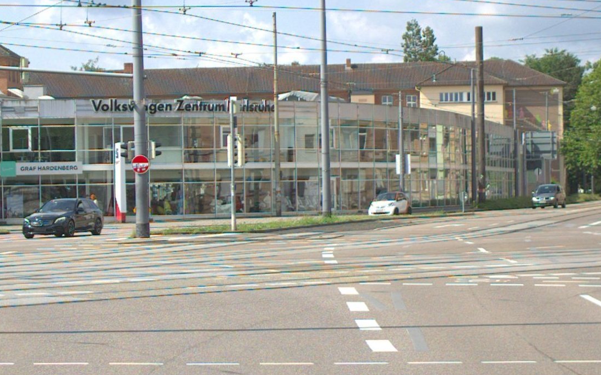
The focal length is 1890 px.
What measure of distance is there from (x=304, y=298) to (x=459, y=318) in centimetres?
362

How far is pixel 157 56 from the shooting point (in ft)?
203

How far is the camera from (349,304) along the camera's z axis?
84.8 ft

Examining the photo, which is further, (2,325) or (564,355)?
(2,325)

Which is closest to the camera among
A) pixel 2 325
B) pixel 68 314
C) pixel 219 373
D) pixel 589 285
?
pixel 219 373

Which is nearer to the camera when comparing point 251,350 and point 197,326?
point 251,350

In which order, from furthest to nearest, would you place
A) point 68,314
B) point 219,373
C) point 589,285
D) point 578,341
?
1. point 589,285
2. point 68,314
3. point 578,341
4. point 219,373

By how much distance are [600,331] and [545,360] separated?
3777 millimetres

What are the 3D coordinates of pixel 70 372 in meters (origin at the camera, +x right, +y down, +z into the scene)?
(-2.03, 1.63, 16.58)

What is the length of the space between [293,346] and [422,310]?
5.36 meters

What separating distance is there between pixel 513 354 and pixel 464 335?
2198 millimetres

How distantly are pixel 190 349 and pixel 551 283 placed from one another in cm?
1217

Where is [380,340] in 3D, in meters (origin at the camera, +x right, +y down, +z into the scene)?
(0.87, 1.66, 20.62)

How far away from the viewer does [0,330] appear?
21.4 meters

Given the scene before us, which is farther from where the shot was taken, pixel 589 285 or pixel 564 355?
pixel 589 285

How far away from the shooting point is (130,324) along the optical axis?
74.1ft

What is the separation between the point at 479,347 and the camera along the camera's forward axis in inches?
774

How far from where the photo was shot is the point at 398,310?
81.6ft

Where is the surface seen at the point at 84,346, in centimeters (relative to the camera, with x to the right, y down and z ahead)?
(-223, 163, 1938)

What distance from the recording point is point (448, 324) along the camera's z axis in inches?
902

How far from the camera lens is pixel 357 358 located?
1836 cm

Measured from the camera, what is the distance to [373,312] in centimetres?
2476

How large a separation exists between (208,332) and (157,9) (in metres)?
41.3
